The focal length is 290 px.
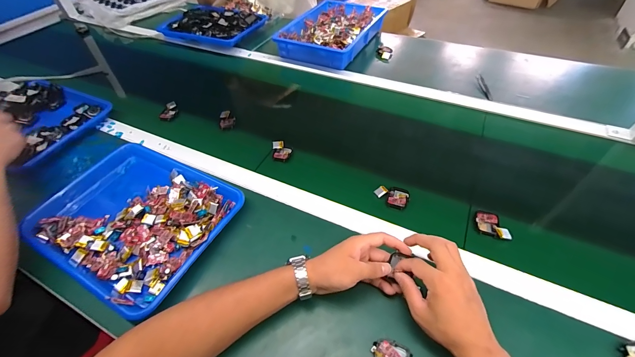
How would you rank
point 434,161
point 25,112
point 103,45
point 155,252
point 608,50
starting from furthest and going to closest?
point 608,50 > point 103,45 > point 25,112 > point 434,161 > point 155,252

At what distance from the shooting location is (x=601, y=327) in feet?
1.26

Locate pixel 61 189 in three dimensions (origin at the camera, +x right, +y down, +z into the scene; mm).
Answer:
(-483, 21, 552)

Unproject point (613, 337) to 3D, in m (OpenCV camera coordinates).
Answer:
(0.378, 0.203, 0.374)

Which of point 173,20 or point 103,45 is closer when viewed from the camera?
point 173,20

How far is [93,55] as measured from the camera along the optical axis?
1.23 m

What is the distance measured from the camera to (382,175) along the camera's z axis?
60.6 centimetres

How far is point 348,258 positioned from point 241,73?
946mm

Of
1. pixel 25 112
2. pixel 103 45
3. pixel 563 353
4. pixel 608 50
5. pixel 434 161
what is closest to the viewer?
pixel 563 353

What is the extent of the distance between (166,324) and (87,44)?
1.33 metres

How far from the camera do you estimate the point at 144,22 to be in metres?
1.08

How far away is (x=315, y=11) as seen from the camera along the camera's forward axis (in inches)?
38.12

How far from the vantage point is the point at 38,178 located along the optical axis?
58.6cm

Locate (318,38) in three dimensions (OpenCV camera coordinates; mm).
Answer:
(2, -400, 838)

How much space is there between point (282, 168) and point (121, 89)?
125.4 centimetres

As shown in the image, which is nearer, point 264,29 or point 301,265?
point 301,265

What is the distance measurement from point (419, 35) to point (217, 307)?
243.7cm

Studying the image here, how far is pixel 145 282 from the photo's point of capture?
44.2cm

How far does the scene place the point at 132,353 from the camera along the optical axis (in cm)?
32.2

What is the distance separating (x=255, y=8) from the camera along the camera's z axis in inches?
41.51

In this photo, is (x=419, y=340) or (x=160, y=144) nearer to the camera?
(x=419, y=340)

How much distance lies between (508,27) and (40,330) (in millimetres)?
3014

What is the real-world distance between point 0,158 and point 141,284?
0.30 meters
